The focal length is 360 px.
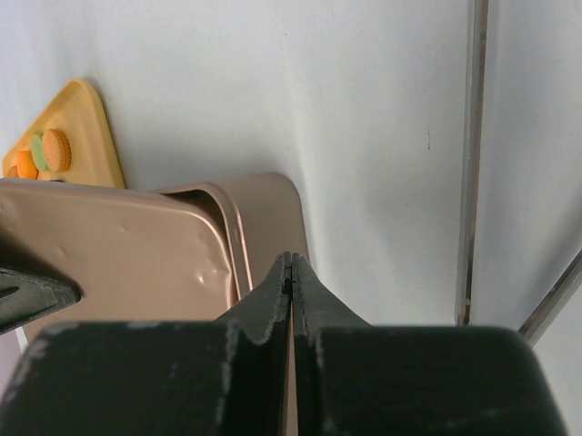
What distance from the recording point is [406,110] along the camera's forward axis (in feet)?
0.549

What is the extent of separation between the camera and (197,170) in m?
0.267

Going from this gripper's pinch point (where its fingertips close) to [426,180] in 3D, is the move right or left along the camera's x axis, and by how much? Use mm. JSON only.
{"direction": "right", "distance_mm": 64}

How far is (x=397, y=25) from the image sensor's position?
162 millimetres

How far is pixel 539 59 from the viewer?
0.133 metres

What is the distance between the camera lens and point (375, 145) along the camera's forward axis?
18.0 centimetres

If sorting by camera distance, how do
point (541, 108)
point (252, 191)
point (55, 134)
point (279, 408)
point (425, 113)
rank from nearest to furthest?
point (279, 408) < point (541, 108) < point (425, 113) < point (252, 191) < point (55, 134)

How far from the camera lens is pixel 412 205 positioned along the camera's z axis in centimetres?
17.4

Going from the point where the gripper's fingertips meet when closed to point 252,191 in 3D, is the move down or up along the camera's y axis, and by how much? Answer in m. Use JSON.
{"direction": "up", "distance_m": 0.032}

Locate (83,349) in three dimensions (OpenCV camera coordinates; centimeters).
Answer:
(-2.0, 1.2, 3.2)

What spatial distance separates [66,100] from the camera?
14.30 inches

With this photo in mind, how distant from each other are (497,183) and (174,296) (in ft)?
0.603

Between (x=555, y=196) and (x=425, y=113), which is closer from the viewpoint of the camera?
(x=555, y=196)

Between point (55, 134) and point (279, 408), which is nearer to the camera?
point (279, 408)

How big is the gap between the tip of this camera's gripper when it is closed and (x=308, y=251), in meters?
0.070

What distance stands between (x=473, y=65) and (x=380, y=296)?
0.120m

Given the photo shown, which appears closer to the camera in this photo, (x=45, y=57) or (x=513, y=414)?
(x=513, y=414)

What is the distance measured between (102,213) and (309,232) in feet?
0.430

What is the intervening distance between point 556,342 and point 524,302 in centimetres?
2.0

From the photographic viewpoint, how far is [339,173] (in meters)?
0.195

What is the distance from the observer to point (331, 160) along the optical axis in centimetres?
19.7

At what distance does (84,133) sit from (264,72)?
24.3 cm

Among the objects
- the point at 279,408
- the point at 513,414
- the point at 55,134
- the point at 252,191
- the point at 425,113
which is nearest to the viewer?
the point at 513,414

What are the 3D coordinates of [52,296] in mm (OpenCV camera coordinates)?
(-165, 52, 239)

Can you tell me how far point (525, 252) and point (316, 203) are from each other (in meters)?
0.106

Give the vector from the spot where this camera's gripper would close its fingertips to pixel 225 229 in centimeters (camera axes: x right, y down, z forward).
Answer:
(-3.5, -1.2, 3.3)

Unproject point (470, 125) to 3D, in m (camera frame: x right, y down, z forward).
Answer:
(0.075, -0.041, 0.152)
